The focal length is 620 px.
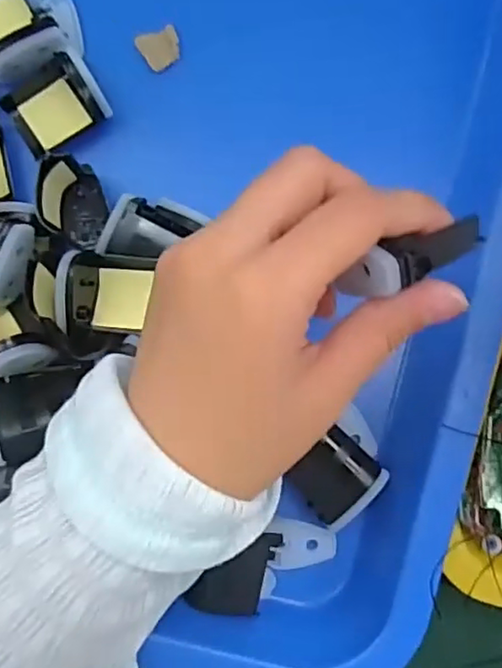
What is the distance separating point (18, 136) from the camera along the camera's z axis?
0.283m

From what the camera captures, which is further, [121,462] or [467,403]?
[467,403]

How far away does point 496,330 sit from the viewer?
252mm

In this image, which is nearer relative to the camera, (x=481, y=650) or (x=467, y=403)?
(x=467, y=403)

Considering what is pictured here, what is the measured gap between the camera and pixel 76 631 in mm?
184

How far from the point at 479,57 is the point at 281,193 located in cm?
17.7

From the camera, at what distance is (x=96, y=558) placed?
0.581 ft

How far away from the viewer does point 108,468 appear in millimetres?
176

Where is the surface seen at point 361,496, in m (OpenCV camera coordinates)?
(0.048, 0.070, 0.266)

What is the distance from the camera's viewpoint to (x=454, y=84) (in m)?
0.293

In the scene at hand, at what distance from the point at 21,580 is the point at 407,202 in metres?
0.156

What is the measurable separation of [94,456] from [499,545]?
0.181 metres

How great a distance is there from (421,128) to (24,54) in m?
0.185

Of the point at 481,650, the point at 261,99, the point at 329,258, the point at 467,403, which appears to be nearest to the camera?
the point at 329,258

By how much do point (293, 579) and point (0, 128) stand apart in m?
0.240

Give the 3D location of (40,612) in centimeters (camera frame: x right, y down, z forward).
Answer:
(-6.1, 8.1, 18.1)

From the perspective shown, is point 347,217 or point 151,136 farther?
point 151,136

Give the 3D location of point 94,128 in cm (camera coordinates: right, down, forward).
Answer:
(-7.2, -9.5, 28.8)

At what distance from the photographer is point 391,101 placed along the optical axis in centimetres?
30.6

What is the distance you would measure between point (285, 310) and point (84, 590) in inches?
3.95

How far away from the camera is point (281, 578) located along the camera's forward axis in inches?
10.98

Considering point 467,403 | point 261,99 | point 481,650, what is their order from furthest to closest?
point 261,99
point 481,650
point 467,403

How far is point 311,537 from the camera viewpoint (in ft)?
0.921
